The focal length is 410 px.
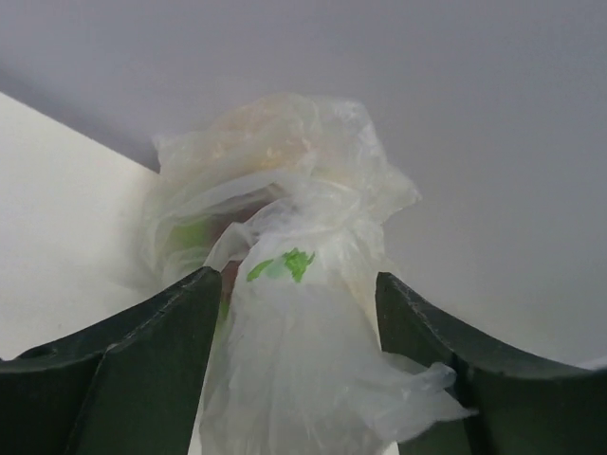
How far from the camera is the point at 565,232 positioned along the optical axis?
16.77 inches

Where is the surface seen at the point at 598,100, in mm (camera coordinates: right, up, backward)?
(222, 95, -302)

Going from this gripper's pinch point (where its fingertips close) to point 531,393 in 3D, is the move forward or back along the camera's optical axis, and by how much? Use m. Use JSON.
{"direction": "back", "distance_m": 0.105}

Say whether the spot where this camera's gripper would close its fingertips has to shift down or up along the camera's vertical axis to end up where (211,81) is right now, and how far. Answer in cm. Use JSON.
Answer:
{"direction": "up", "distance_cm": 12.0}

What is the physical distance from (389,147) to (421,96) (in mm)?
50

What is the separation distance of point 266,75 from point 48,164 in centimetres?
15.8

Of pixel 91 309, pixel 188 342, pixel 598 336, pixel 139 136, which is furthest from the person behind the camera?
pixel 598 336

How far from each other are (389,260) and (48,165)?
1.098ft

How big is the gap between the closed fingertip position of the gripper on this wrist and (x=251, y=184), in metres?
0.086

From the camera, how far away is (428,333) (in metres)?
0.087

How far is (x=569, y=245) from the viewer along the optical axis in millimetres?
446

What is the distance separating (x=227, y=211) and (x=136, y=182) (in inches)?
4.96

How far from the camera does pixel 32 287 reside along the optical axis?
230 mm

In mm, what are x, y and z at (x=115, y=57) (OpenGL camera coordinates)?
(-124, 112, -273)

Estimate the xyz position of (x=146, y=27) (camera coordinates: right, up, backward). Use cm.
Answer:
(-9.8, 12.5, -25.8)

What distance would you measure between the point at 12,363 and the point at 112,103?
0.277 meters

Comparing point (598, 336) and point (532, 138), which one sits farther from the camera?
point (598, 336)

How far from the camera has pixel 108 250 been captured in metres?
0.273

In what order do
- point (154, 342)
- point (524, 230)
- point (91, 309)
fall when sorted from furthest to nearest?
point (524, 230) → point (91, 309) → point (154, 342)

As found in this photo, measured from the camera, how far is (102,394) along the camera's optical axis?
70 mm

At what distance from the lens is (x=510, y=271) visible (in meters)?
0.484

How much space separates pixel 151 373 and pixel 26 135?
10.08 inches

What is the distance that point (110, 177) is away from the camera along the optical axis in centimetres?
30.4

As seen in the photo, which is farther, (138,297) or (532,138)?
(532,138)

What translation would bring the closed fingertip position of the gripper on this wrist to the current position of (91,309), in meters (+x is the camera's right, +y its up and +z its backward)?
(-0.124, -0.031, -0.097)

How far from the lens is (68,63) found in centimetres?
27.6
